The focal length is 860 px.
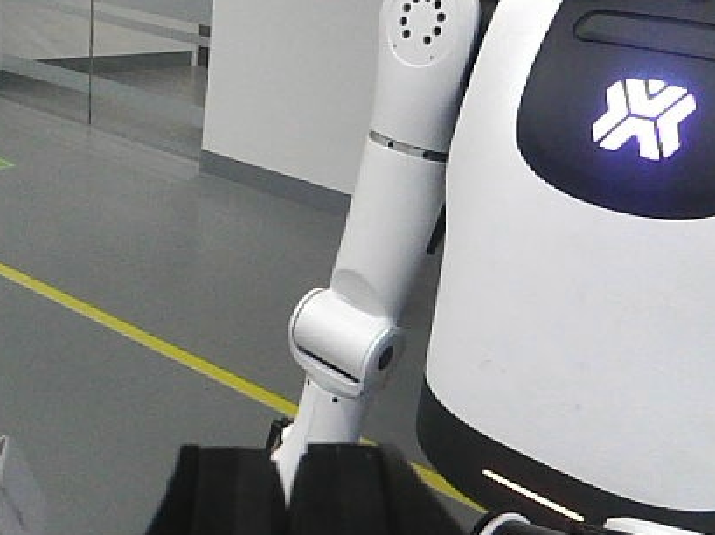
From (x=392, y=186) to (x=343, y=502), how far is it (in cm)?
67.5

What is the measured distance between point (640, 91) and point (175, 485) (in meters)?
0.517

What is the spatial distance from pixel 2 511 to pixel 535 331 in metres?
0.402

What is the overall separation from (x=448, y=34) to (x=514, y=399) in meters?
0.294

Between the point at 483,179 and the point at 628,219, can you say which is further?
the point at 483,179

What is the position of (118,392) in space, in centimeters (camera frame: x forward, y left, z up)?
(227.6, 64.2, -33.7)

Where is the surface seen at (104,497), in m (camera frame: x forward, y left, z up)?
(1.859, 0.556, -0.506)

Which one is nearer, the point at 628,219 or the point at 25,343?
the point at 628,219

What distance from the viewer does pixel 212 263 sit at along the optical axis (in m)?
3.261

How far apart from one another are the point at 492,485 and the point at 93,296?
2.392 metres

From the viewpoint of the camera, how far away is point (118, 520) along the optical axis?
179.9cm

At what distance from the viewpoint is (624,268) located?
1.858ft

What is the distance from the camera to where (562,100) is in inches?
23.00

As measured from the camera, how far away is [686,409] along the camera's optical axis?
1.880 feet

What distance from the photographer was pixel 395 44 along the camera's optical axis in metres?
0.730

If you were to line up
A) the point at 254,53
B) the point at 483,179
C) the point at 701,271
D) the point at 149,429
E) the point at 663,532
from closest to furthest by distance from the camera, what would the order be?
the point at 663,532 → the point at 701,271 → the point at 483,179 → the point at 149,429 → the point at 254,53

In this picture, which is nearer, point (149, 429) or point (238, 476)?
point (238, 476)

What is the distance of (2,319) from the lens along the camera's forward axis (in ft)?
8.464

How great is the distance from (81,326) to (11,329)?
0.674ft

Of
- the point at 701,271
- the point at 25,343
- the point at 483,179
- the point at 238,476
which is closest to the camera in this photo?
the point at 238,476

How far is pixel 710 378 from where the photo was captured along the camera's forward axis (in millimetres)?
564

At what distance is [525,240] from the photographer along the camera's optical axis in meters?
0.602

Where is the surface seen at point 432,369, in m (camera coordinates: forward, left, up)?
(0.691, -0.059, -0.081)
